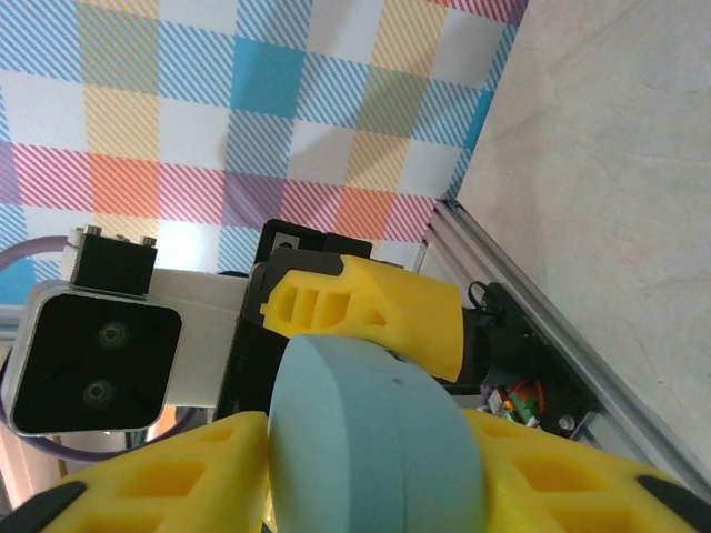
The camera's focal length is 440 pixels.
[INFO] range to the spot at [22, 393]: 5 inches
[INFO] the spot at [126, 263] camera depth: 6 inches
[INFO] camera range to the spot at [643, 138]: 14 inches
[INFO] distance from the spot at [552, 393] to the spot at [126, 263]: 16 inches
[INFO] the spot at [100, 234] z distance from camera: 5 inches
